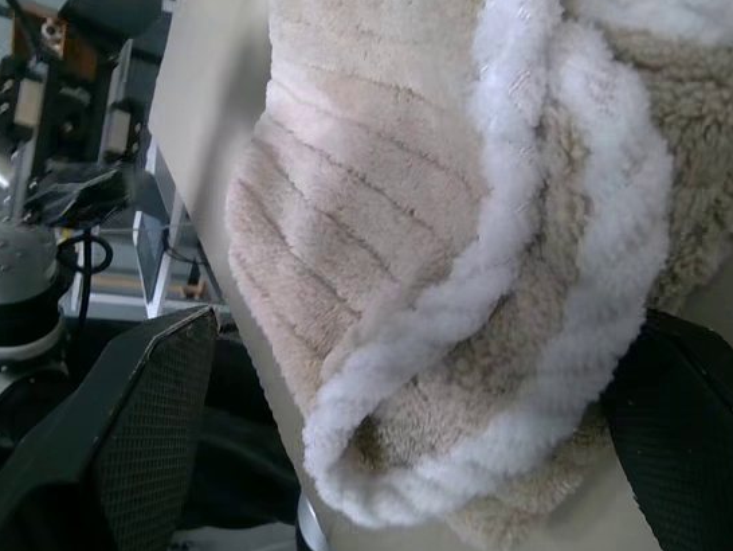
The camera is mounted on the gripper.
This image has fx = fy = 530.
**Question:** Tell me how far into the scene the surface at [478, 258] sits, measured from the camera.
A: 0.02 meters B: 0.08 meters C: 0.03 meters D: 0.05 meters
**Answer:** B: 0.08 meters

**Question:** Is it the surface at [16, 36] or the surface at [318, 362] that's closer to the camera?
A: the surface at [318, 362] B: the surface at [16, 36]
**Answer:** A: the surface at [318, 362]

**Question:** nearer the camera? the surface at [214, 136] or the surface at [415, 433]
A: the surface at [415, 433] B: the surface at [214, 136]
**Answer:** A: the surface at [415, 433]

**Question:** What's the camera's distance to the surface at [415, 264]?
A: 0.20 meters B: 0.10 meters
**Answer:** B: 0.10 meters

**Question:** The surface at [483, 331] is less than 0.04 meters from camera, true?
A: No B: Yes
**Answer:** A: No

**Question:** Estimate the true distance between the surface at [478, 258] and the surface at [483, 331]. In metres, please. No need to be exact.
**Answer:** 0.01 meters

**Question:** how far the surface at [16, 36] from the surface at [214, 136]
A: 0.25 meters B: 0.04 meters C: 0.08 meters D: 0.14 meters
**Answer:** D: 0.14 meters

